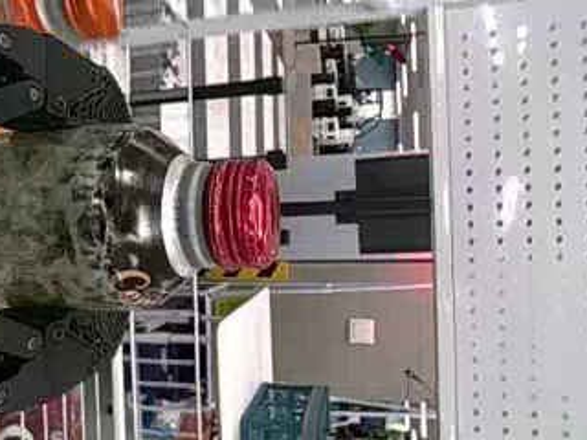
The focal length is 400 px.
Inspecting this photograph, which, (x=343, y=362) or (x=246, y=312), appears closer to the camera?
(x=246, y=312)

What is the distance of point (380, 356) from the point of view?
2.005 metres

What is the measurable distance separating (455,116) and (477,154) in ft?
0.136

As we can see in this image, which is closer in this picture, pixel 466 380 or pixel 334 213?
pixel 466 380

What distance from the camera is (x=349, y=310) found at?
2044 millimetres

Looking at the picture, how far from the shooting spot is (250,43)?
175.15 inches

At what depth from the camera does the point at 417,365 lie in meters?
1.971

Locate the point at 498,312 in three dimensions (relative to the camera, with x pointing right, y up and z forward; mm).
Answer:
(190, -86, 377)

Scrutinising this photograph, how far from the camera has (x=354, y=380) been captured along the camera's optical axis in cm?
202.9

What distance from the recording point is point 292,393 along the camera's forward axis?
4.716 ft

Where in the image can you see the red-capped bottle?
[61, 217]

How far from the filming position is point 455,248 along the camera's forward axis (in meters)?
0.380

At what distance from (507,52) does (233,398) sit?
1126 mm

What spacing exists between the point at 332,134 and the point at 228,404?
7858 millimetres

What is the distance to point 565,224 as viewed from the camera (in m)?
0.368

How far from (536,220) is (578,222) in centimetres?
3.5

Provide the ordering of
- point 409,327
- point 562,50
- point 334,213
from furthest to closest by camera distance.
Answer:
point 409,327 → point 334,213 → point 562,50

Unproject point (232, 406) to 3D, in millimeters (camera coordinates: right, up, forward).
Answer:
(-181, -545, 1153)
